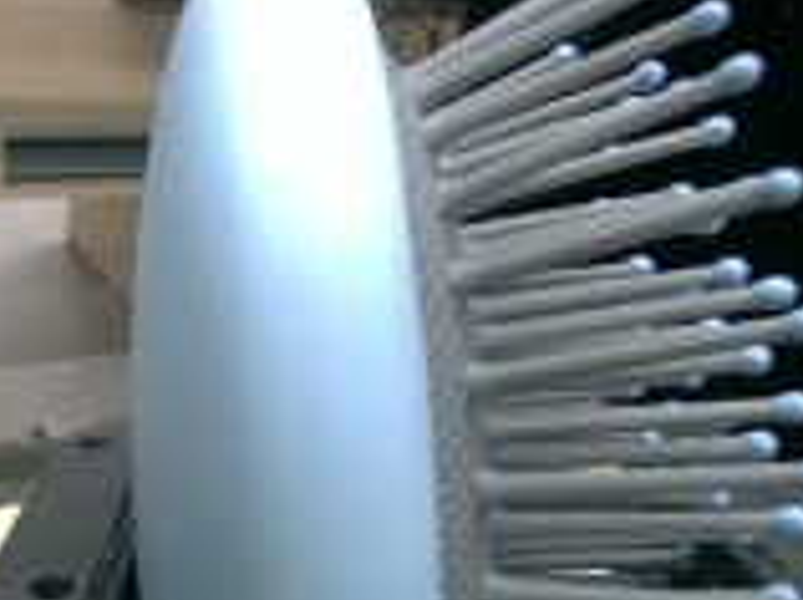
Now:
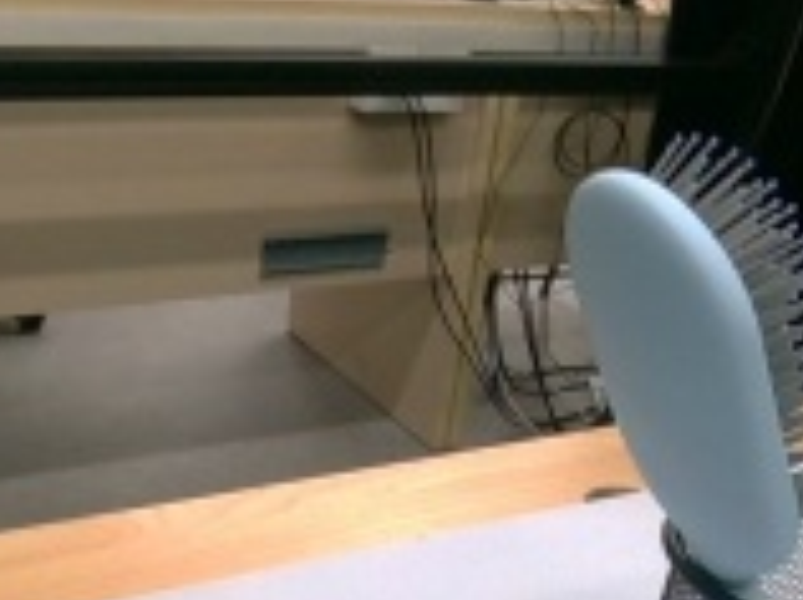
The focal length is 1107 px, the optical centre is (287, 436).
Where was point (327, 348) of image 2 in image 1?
[105, 263]
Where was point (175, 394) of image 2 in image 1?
out of view
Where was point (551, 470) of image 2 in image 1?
hidden
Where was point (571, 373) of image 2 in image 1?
hidden
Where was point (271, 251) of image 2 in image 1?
[18, 151]
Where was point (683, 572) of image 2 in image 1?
out of view
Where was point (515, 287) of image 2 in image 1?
hidden
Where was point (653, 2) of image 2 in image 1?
out of view
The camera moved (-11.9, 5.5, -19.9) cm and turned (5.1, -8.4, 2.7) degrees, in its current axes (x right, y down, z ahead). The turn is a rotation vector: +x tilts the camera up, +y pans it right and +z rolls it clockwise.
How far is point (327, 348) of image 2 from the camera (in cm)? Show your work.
Same point in image 1: (105, 263)
Lens distortion: small
With the camera's turn undone = (105, 263) rotated by (-5.1, 8.4, -2.7) degrees = (264, 369)
Disparity in x = 264 − 327 = -63 px
Pixels from centre = 264 − 287 = -23 px
Depth = (focal length × move right − pixels from centre × move ahead) ÷ disparity = (1107 × (-11.9) − (-23) × (-19.9)) ÷ (-63) = (-13173.3 − 457.7) ÷ (-63) = -13631 ÷ (-63) = 216.4 cm
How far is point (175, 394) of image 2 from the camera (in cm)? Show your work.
Same point in image 1: out of view, so can't triangulate
Estimated depth ≈ 202.7 cm
